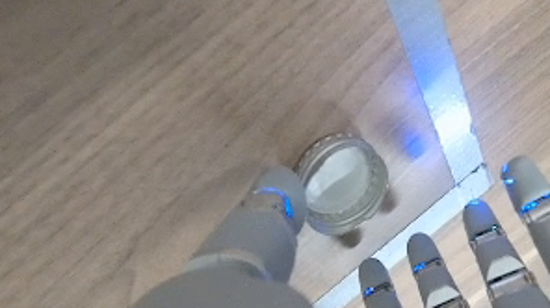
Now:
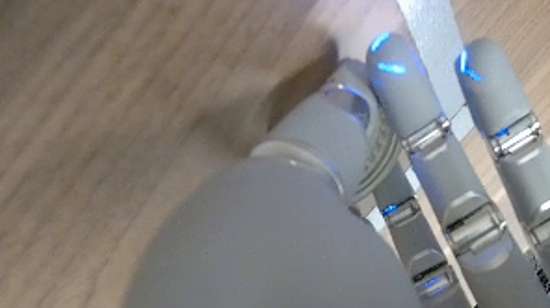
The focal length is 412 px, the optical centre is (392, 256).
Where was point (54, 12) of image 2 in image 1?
[158, 31]
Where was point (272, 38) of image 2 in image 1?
[308, 79]
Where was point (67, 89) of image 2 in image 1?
[153, 85]
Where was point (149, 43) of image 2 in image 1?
[217, 65]
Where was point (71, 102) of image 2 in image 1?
[153, 95]
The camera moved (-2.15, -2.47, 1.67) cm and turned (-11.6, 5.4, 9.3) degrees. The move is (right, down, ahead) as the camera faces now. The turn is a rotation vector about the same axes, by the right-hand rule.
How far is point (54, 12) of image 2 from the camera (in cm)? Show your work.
Same point in image 1: (158, 31)
Lens distortion: small, but non-square pixels can throw off triangulation
Estimated depth ≈ 8.1 cm
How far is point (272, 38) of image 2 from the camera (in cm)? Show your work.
Same point in image 1: (308, 79)
Lens distortion: small, but non-square pixels can throw off triangulation
Estimated depth ≈ 11.2 cm
